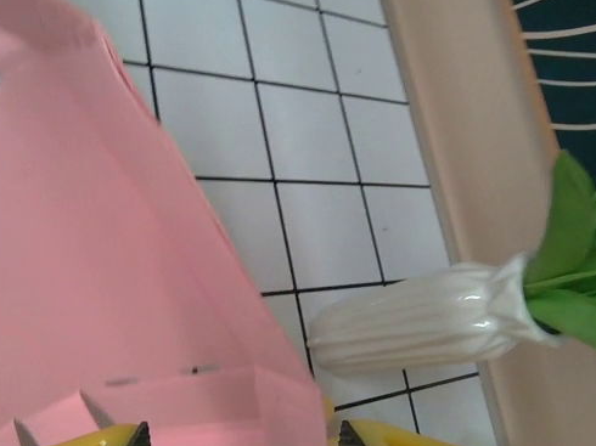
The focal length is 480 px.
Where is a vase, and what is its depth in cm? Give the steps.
Pixel: (457, 315)
Edges: (422, 277), (439, 364)
Span in the image = sqrt((439 - 422)^2 + (364 - 277)^2) = 89 px
True span: about 5.4 cm
Depth = focal length * true span / span in the image = 480 * 5.4 / 89 = 29.1 cm
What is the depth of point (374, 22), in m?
0.545
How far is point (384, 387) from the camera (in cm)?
41.9
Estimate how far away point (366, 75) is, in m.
0.514
